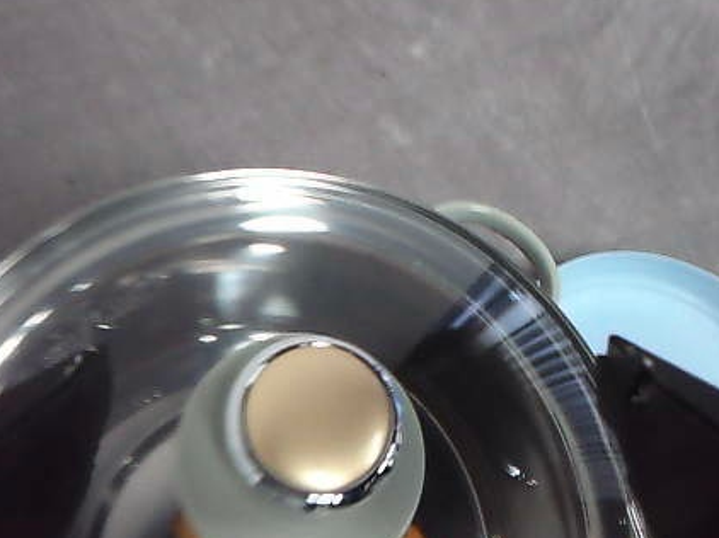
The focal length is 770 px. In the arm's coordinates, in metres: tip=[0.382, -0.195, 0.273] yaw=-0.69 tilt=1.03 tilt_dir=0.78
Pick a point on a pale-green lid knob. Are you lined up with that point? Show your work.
Pale-green lid knob: pixel (302, 455)
Going straight down, the gripper lands at: (307, 501)
Offset right in the image: about -0.002 m
Offset up in the image: about 0.012 m
Image right, in the arm's axes = (cos(yaw), sin(yaw)) = (cos(-0.69), sin(-0.69)) = (0.771, -0.637)
Image up, in the arm's axes = (-sin(yaw), cos(yaw)) = (0.637, 0.771)
Move = offset right * image right + offset up * image up = -0.002 * (0.771, -0.637) + 0.012 * (0.637, 0.771) = (0.006, 0.011) m
New position = tip + move = (0.382, -0.195) + (0.006, 0.011) = (0.388, -0.184) m
Length of the move = sqrt(0.006^2 + 0.011^2) = 0.013 m
Lined up (within 0.02 m)? 0.013 < 0.02, so yes
